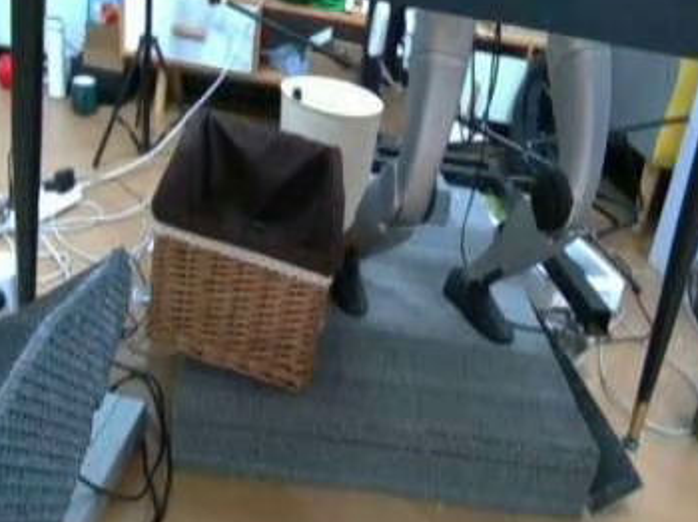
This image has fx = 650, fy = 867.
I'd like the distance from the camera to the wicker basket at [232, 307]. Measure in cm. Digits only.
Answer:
110.0
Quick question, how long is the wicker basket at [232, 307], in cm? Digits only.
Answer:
28.7
